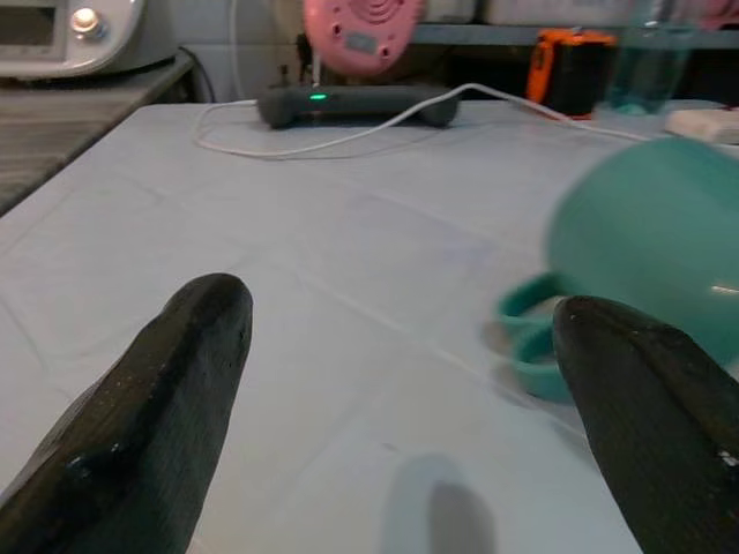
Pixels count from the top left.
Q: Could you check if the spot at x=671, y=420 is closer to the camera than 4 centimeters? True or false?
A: false
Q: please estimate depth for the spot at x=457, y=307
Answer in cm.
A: 22.7
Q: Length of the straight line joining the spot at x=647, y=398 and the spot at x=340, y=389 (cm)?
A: 12.8
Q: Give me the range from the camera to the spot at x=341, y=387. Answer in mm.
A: 183
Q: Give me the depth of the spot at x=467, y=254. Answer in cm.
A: 26.9
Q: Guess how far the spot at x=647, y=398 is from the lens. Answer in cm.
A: 6.9
